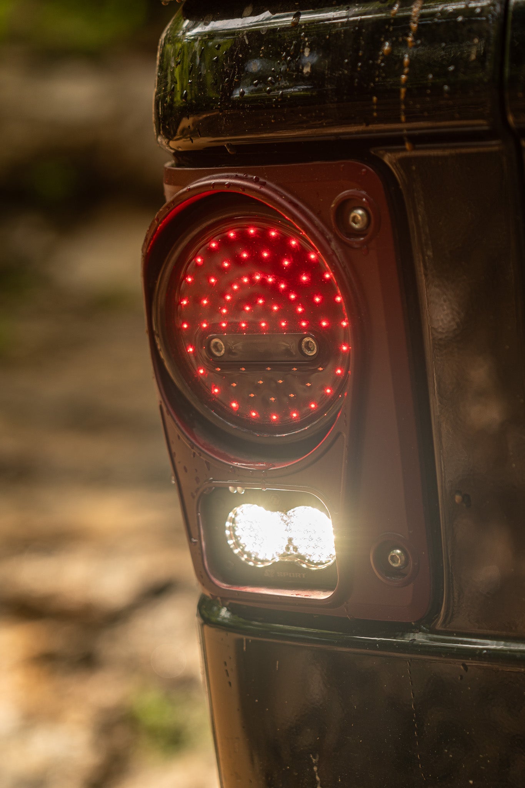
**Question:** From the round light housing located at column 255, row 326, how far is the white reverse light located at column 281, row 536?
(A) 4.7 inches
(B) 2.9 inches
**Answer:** A

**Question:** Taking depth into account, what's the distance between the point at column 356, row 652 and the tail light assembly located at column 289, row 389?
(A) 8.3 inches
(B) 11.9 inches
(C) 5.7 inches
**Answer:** C

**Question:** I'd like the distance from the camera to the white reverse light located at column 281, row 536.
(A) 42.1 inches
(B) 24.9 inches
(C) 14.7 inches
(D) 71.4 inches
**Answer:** B

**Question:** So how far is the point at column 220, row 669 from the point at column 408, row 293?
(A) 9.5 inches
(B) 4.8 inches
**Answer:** A

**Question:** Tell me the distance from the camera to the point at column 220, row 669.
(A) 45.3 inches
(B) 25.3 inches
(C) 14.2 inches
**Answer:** B

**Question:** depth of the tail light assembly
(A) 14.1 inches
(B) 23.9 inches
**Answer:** B

